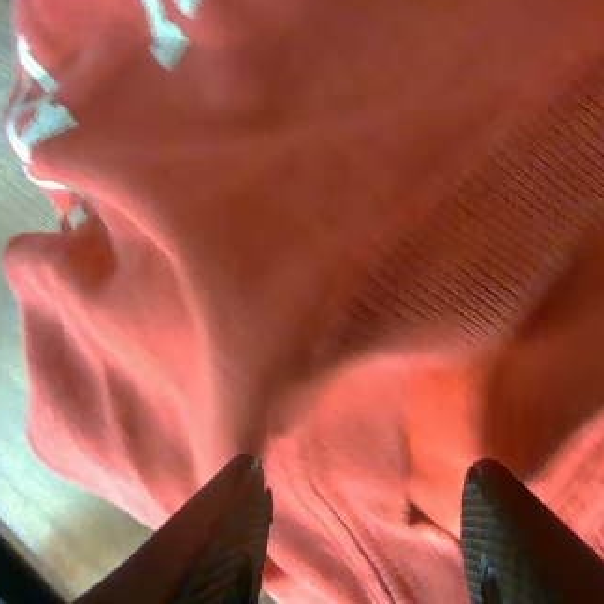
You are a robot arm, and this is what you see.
depth reading for the T-shirt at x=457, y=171: 4.1 inches
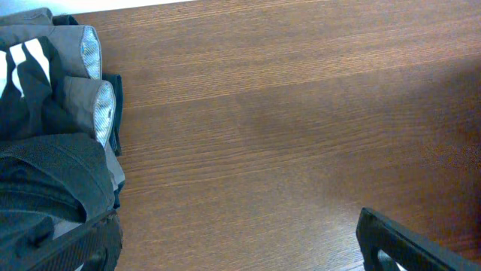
depth reading for the black garment at x=34, y=117: 8.3 inches
